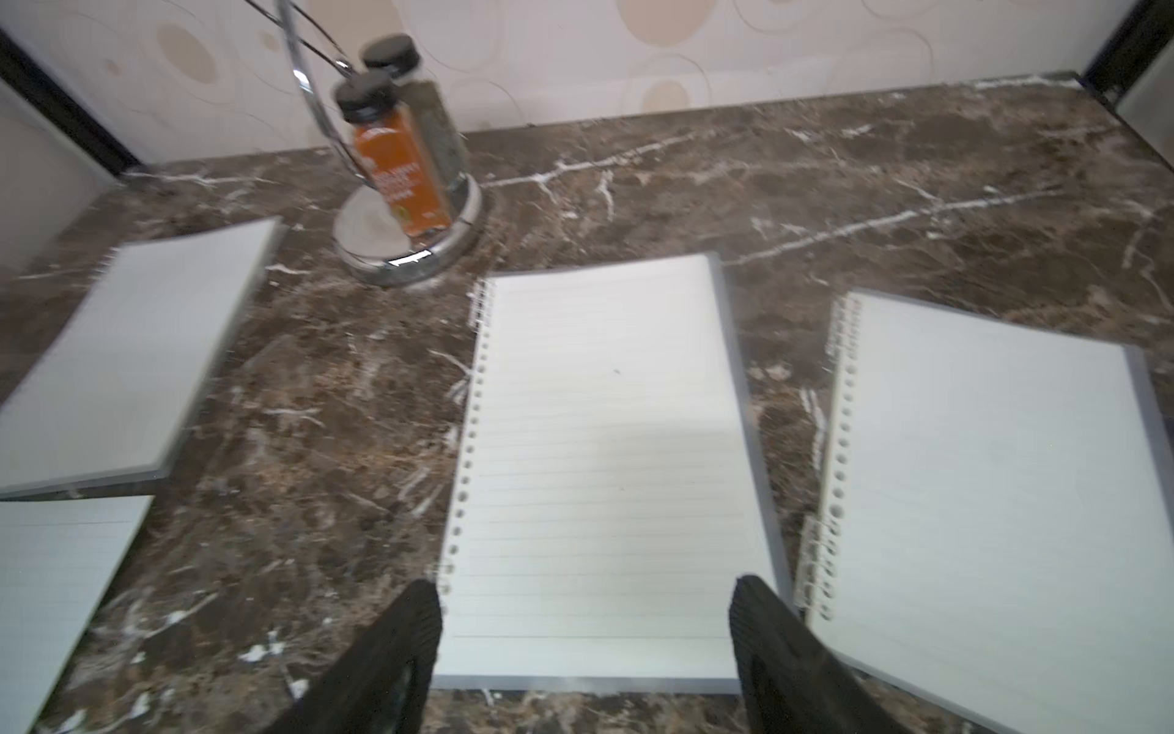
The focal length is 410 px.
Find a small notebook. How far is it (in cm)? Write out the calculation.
Pixel: (613, 521)
Endpoints: (609, 690), (621, 264)
Span in pixels = √((621 - 609)² + (690 - 264)²) = 426 px
Real span ≈ 26.0 cm
Distance from the camera = focal length · real span / span in pixels = 410 · 26.0 / 426 = 25.0 cm
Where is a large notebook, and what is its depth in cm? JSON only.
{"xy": [153, 322], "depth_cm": 38.0}
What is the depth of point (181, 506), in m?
0.28
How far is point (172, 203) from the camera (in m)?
0.50
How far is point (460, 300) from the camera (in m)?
0.34
